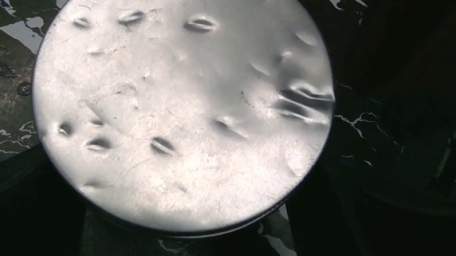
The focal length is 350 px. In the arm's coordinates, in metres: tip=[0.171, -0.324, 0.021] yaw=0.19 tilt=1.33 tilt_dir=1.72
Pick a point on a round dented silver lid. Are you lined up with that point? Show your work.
Round dented silver lid: pixel (182, 88)
Where the gripper would land if lowered straight down: (183, 132)
Gap right in the image ≈ -0.012 m
Gap up in the image ≈ -0.010 m (measured parallel to the ground, though from here the point appears above the landing spot)
Image right, in the arm's axes = (cos(yaw), sin(yaw)) = (cos(0.19), sin(0.19)) = (0.982, 0.189)
Image up, in the arm's axes = (-sin(yaw), cos(yaw)) = (-0.189, 0.982)
Move = gap right × image right + gap up × image up = -0.012 × (0.982, 0.189) + (-0.010) × (-0.189, 0.982) = (-0.010, -0.012) m
New position = tip + move = (0.171, -0.324) + (-0.010, -0.012) = (0.161, -0.336) m
Distance to move = √((-0.010)² + (-0.012)²) = 0.016 m
Lined up (within 0.02 m)? 0.016 < 0.02, so yes
